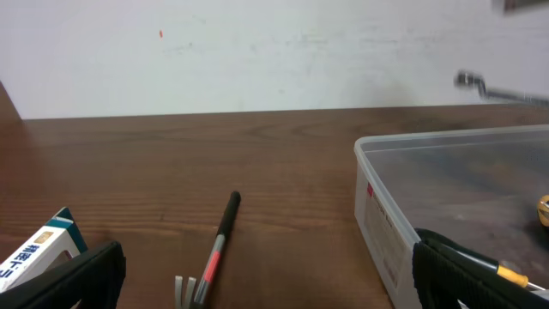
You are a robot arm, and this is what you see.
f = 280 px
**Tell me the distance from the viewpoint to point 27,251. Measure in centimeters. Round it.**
21 centimeters.

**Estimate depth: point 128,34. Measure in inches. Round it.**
21 inches.

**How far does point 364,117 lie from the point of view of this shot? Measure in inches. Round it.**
23 inches.

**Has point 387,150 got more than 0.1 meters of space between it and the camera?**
Yes.

